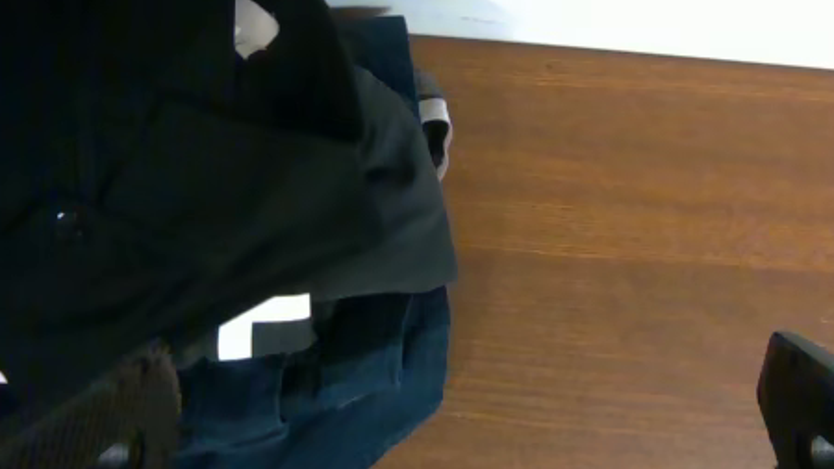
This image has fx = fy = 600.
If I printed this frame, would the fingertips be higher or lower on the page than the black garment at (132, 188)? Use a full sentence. In the frame, the fingertips appear lower than the black garment at (132, 188).
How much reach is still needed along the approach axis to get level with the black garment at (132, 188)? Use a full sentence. In the gripper's forward direction, the gap from the tips to the black garment at (132, 188) measures 15.4 cm.
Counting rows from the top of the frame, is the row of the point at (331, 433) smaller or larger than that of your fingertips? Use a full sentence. The row number is larger for the point at (331, 433).
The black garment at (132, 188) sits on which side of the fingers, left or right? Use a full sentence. Horizontally, the black garment at (132, 188) is offset from the gripper to the left.
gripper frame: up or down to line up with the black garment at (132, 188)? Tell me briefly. Move down.
